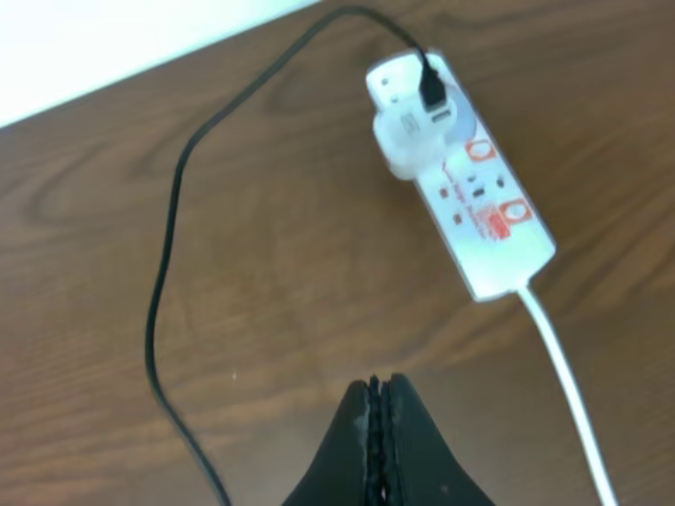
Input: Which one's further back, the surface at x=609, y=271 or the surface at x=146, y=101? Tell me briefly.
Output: The more distant is the surface at x=146, y=101.
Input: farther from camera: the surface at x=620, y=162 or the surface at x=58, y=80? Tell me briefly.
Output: The surface at x=58, y=80 lies farther out.
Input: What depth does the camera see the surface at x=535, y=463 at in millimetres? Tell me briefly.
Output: Estimated at 290 millimeters.
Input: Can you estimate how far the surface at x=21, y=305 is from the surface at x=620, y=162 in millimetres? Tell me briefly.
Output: Roughly 503 millimeters.
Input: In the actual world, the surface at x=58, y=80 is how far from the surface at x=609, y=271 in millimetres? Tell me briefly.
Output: Somewhere around 503 millimeters.
